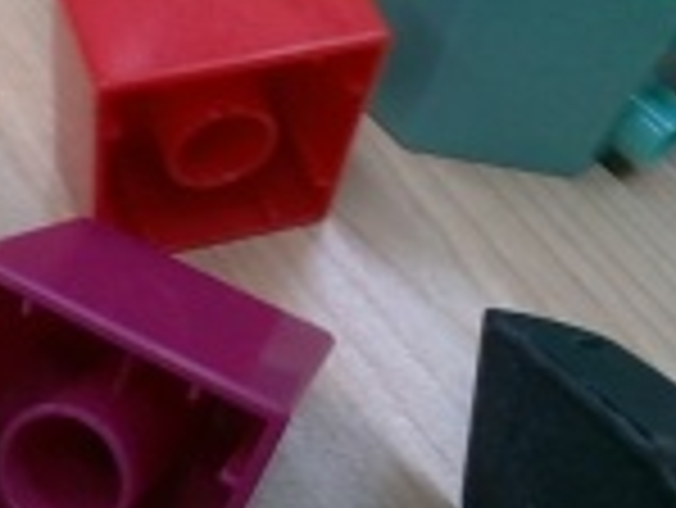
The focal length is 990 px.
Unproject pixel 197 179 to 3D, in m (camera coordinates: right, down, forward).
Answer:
(-0.016, -0.009, 0.114)

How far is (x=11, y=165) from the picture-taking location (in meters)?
0.125

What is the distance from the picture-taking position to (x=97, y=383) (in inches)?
2.99

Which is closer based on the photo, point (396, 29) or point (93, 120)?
point (93, 120)

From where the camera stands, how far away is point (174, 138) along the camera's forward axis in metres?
0.107

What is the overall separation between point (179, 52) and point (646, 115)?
64 millimetres

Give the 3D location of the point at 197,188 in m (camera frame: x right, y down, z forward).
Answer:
(-0.017, -0.008, 0.122)

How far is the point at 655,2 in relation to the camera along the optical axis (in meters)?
0.120

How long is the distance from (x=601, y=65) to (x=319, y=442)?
0.056 m

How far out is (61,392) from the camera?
7.5 cm

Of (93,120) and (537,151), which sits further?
(537,151)

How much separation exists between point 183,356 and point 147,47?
1.63 inches

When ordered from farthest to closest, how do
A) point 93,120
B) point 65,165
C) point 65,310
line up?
point 65,165, point 93,120, point 65,310

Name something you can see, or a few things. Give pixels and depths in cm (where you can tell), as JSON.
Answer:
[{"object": "red brick", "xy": [215, 83], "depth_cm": 10.7}, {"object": "magenta brick", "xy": [102, 446]}]

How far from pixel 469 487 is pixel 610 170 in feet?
0.181

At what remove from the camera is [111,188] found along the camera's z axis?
0.108 meters

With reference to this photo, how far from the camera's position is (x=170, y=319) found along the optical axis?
7.5cm

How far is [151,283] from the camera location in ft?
0.264
